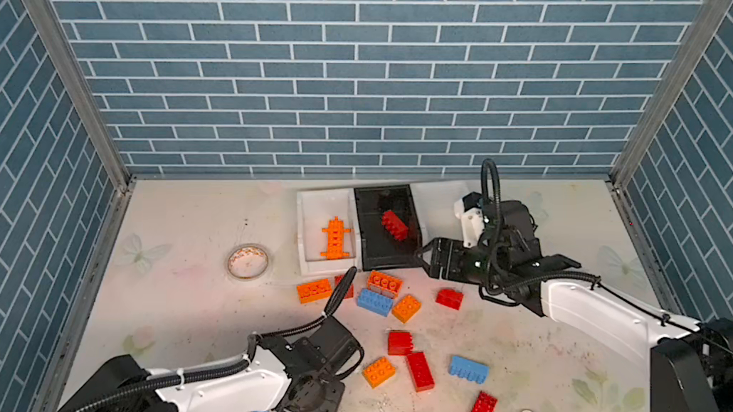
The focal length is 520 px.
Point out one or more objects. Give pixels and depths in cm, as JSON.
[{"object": "blue lego", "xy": [466, 368], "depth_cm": 91.0}, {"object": "orange lego figure in bin", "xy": [336, 230], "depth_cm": 111.7}, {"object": "red lego diagonal", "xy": [392, 225], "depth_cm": 111.7}, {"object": "small orange lego square", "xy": [407, 307], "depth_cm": 99.8}, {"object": "blue lego under orange", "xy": [368, 299], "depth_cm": 101.0}, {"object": "long red lego", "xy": [421, 371], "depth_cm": 91.9}]
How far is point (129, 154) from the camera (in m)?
1.233
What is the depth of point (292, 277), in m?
1.058
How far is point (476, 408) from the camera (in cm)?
87.5
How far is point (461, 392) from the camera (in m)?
0.911
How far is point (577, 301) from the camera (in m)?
0.608
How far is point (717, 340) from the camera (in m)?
0.492
